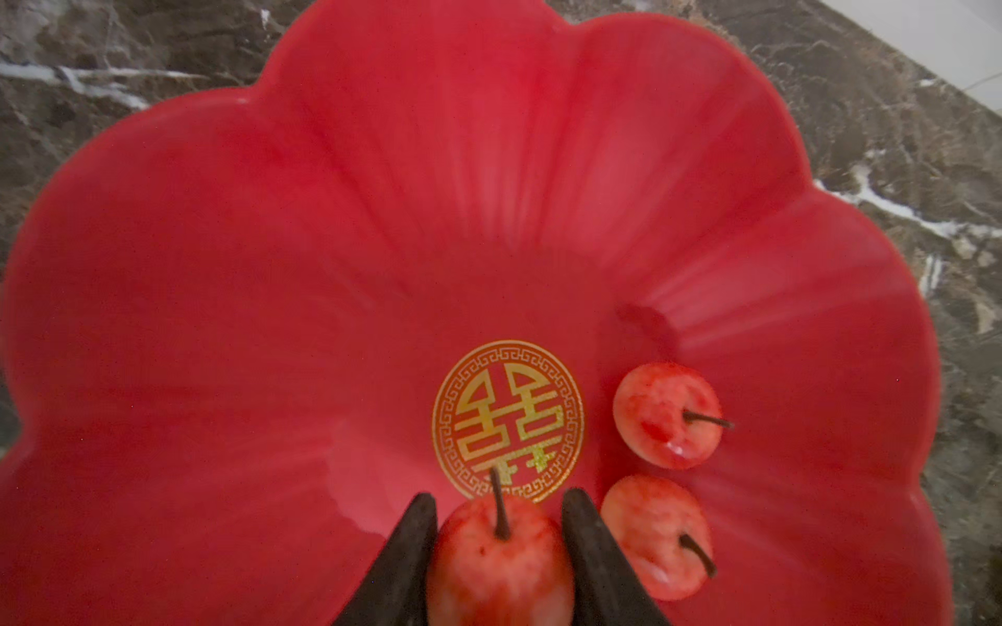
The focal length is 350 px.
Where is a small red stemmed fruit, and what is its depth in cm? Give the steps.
Location: (499, 570)
Opposite edges: (434, 547), (564, 547)
Size in the image = 564 - 434 = 130 px
True size ≈ 3.0 cm
Distance from the camera = focal length · true size / size in the image = 350 · 3.0 / 130 = 8.1 cm
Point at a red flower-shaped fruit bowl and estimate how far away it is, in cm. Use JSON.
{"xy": [346, 281], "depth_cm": 12.4}
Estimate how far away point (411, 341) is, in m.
0.135
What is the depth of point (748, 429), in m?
0.131
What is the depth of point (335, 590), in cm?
11.6
